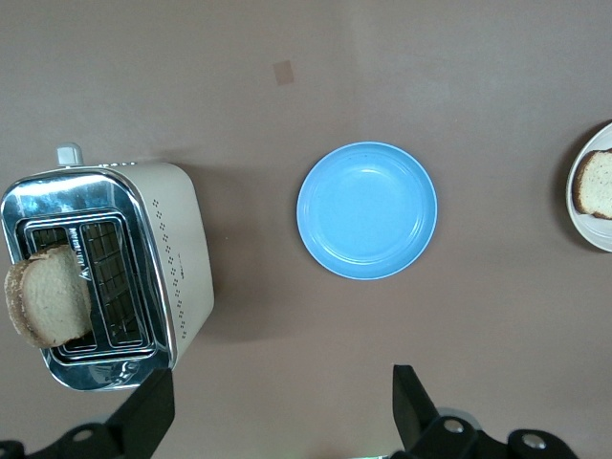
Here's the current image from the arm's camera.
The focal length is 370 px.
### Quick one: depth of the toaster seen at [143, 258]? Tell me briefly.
38.3 centimetres.

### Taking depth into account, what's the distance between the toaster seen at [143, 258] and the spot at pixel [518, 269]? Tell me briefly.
They're about 52.4 centimetres apart.

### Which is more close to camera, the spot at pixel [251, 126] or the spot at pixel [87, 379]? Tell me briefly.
The spot at pixel [87, 379].

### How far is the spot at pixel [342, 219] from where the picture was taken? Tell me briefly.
54.4 centimetres.

